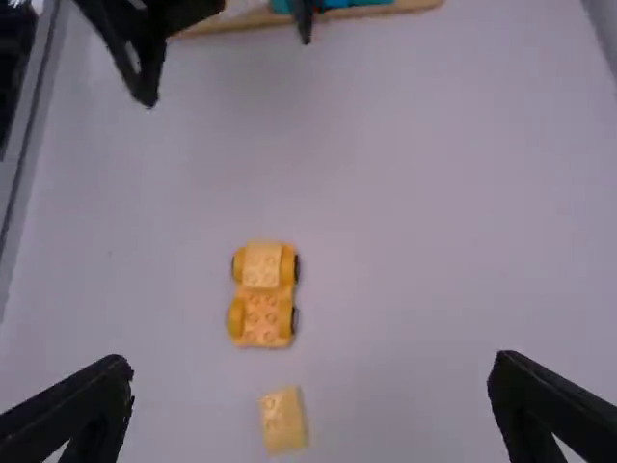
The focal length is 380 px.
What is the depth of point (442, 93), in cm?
43.4
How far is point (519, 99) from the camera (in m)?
0.428
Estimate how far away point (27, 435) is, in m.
0.062
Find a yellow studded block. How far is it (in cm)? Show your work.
Location: (283, 420)
Endpoints: (262, 424), (305, 417)
Apparent size = sqrt((305 - 262)^2 + (424 - 417)^2) = 44 px
Real size ≈ 3.6 cm
Depth = focal length * real size / apparent size = 380 * 3.6 / 44 = 31.1 cm
